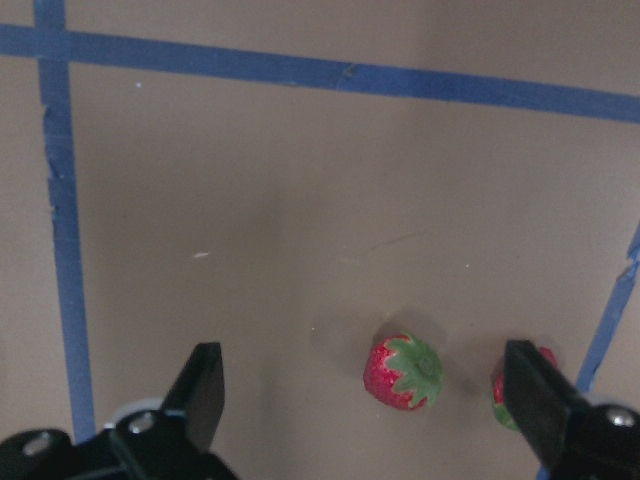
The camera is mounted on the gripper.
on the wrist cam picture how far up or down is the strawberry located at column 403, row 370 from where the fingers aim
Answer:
down by 18 mm
